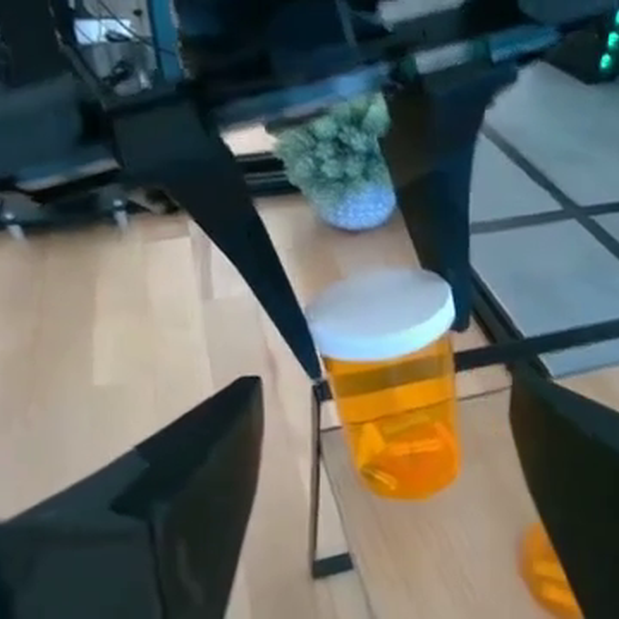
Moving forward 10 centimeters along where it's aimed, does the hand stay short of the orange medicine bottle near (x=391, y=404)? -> no
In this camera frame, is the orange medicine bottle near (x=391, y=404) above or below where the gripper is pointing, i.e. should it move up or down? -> down
